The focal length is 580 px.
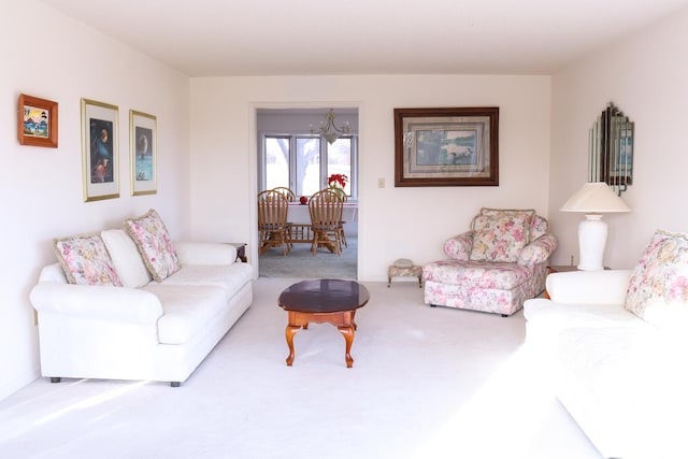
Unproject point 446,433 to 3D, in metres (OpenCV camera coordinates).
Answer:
(0.48, 0.96, 2.71)

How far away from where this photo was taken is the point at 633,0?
11.3ft

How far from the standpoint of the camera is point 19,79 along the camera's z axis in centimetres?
330

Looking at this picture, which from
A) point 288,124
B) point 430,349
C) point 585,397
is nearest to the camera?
point 585,397

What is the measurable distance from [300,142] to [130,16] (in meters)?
6.59

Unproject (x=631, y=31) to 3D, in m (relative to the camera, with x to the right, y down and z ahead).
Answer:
(2.10, -1.45, 4.23)

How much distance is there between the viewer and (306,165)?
412 inches

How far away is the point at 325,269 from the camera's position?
7227 millimetres

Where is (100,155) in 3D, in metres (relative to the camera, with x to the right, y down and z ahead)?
(-1.81, -0.55, 4.30)

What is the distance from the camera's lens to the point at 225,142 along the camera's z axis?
6.37 metres

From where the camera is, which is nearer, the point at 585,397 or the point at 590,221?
the point at 585,397

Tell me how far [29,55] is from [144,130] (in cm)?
170

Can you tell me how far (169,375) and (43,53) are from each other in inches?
83.0

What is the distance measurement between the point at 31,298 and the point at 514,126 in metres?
4.91

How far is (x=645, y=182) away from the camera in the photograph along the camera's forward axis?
4148 millimetres

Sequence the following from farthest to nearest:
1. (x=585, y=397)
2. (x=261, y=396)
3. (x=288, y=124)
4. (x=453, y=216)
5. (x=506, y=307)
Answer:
1. (x=288, y=124)
2. (x=453, y=216)
3. (x=506, y=307)
4. (x=261, y=396)
5. (x=585, y=397)

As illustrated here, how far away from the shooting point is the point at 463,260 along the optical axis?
18.2 feet

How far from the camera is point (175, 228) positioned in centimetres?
596

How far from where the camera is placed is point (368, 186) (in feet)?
20.8

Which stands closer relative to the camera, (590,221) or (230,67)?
(590,221)

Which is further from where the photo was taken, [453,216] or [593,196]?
[453,216]

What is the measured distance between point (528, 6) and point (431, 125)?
2.61 metres

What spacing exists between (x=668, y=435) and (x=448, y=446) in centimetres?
88
